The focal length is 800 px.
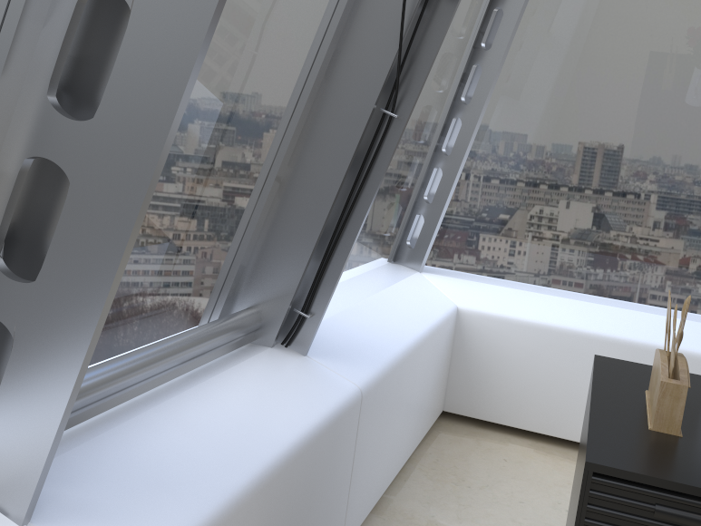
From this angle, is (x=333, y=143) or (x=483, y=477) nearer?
(x=333, y=143)

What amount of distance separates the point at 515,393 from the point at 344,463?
185cm

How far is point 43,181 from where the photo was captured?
1443 mm

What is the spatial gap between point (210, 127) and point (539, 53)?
261 centimetres

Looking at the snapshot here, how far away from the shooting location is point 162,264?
2.16 metres

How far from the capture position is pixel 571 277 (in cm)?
456

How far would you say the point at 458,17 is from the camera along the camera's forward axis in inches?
146

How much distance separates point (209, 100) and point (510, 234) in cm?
291

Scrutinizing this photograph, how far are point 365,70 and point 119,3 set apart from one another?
1190 mm

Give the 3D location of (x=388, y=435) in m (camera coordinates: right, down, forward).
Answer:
(0.15, 0.67, 3.17)

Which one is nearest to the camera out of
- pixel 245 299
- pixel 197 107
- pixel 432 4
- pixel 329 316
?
pixel 197 107

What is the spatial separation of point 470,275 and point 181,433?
10.0ft

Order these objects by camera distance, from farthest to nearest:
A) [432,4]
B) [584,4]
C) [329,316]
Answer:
[584,4] → [329,316] → [432,4]

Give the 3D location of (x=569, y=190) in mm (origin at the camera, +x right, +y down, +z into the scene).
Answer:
(1199, -395, 4373)

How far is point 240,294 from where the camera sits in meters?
2.66

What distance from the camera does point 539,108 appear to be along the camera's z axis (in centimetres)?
426

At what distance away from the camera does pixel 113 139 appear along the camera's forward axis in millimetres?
1293

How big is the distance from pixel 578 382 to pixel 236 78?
2.75m

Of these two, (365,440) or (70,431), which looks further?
(365,440)

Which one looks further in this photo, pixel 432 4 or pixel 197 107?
pixel 432 4

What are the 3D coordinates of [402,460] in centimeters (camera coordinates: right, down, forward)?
(22, 85, 351)

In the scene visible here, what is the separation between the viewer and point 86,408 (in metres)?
1.82

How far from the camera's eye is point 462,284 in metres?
4.51
